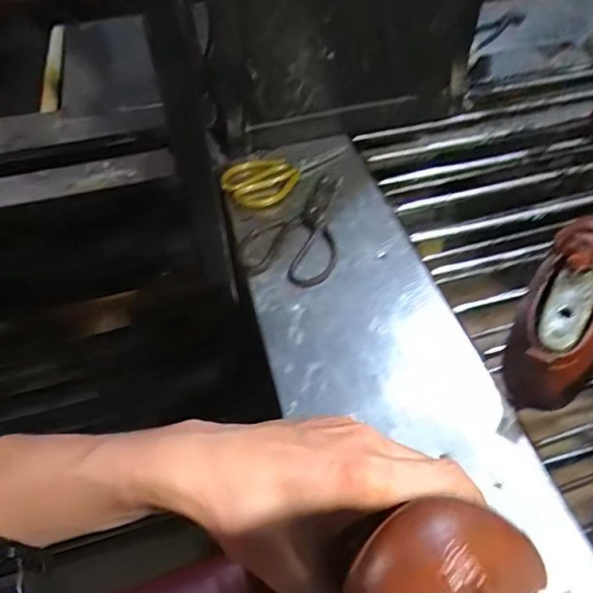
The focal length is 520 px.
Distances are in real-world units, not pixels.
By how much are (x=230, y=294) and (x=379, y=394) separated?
0.185 metres

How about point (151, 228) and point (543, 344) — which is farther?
point (151, 228)

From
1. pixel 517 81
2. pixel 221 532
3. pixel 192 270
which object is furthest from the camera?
pixel 517 81

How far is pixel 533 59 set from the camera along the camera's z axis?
3.448ft

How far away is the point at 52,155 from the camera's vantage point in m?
0.615

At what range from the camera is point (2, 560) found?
1.005 feet

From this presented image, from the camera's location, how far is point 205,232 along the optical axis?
504 mm

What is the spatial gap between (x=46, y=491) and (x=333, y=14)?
2.092 ft

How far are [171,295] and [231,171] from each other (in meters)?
0.267

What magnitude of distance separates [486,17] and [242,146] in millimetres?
629

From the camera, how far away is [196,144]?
2.313ft

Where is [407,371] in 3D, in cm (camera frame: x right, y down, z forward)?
(11.4, 7.6, 53.1)

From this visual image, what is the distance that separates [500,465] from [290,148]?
0.545 metres

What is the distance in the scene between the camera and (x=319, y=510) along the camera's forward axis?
0.259 metres

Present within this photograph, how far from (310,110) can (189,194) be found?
257 mm

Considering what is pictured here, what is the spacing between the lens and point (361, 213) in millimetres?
694

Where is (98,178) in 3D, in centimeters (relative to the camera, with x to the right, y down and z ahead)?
(-25.3, -15.2, 67.8)

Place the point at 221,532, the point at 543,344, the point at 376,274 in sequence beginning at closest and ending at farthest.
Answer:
the point at 221,532, the point at 543,344, the point at 376,274

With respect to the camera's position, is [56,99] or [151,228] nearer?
[151,228]

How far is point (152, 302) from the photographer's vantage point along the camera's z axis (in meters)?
0.569

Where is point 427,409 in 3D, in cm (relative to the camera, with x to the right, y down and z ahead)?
(12.6, 10.9, 49.9)

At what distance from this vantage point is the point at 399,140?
2.818ft

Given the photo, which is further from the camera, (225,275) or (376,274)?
(376,274)
